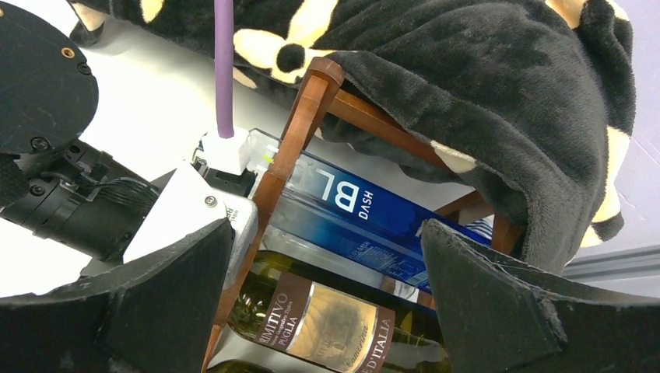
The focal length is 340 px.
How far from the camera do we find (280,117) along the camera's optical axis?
54.9cm

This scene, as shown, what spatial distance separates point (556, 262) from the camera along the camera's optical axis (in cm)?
22.8

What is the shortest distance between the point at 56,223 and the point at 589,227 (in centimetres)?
35.7

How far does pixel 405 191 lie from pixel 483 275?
1.408ft

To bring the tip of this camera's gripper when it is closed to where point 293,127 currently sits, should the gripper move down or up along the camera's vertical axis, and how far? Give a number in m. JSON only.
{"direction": "up", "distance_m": 0.063}

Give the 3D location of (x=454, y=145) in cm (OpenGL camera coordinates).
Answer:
(8.8, 2.9, -23.4)

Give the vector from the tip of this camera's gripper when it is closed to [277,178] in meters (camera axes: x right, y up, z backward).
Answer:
(-0.031, 0.023, -0.070)

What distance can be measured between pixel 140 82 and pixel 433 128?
0.445 meters

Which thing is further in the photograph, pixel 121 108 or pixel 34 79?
pixel 121 108

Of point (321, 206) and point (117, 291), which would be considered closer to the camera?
point (117, 291)

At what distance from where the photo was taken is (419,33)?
0.868 ft

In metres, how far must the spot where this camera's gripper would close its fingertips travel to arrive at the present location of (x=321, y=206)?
0.146

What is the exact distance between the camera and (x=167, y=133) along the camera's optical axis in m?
0.478

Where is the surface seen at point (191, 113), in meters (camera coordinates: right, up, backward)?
(-0.204, 0.111, -0.502)

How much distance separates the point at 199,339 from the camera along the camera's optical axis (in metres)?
0.113

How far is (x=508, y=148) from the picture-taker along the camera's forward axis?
21.4cm

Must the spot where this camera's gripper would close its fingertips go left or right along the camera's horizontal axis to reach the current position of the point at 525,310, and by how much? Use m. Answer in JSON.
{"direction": "right", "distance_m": 0.043}

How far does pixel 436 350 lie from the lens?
26.7 centimetres

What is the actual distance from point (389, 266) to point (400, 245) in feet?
0.115

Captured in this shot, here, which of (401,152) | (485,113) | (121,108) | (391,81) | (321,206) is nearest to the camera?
(485,113)

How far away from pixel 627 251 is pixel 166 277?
26.55 inches

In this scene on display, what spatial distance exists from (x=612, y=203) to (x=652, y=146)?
10.48 inches

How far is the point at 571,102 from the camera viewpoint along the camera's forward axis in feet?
0.733

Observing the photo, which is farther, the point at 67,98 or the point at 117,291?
the point at 67,98

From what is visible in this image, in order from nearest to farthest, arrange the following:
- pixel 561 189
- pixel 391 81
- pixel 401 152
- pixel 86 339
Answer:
pixel 86 339, pixel 561 189, pixel 391 81, pixel 401 152

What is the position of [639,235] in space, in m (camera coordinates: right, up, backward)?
(0.467, -0.071, -0.501)

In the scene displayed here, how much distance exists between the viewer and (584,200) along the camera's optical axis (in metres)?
0.219
